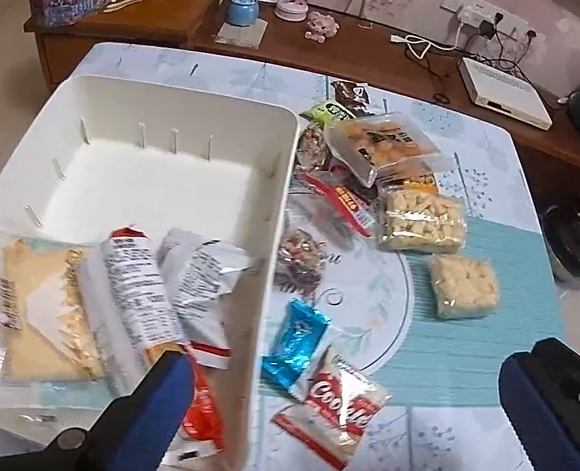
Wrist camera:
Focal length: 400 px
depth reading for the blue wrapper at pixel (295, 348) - 33.6 cm
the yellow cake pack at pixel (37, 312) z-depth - 25.8 cm
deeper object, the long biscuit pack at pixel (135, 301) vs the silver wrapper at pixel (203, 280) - The silver wrapper
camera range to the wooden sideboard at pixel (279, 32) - 114.5 cm
